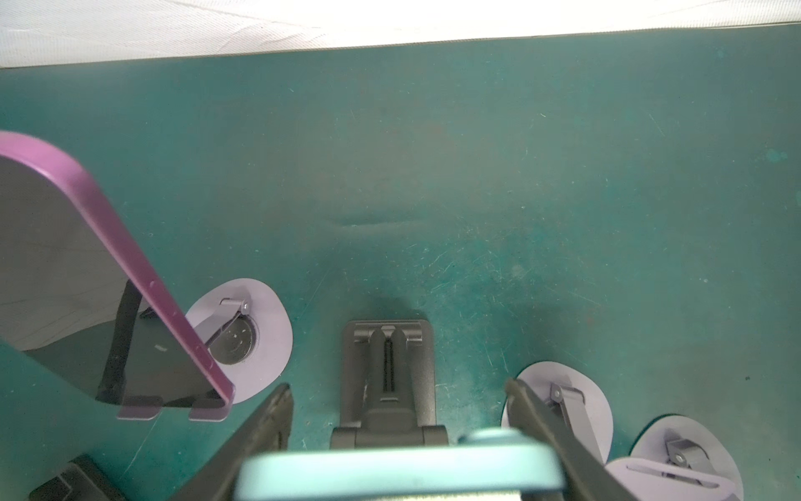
If the purple-edged phone near (109, 260) gets towed away from the middle of the image, which side goes first, right or left?
=> left
Hand placement for shoving the purple-edged phone near (109, 260) toward the gripper: left or right side of it, from the camera's view?
=> left
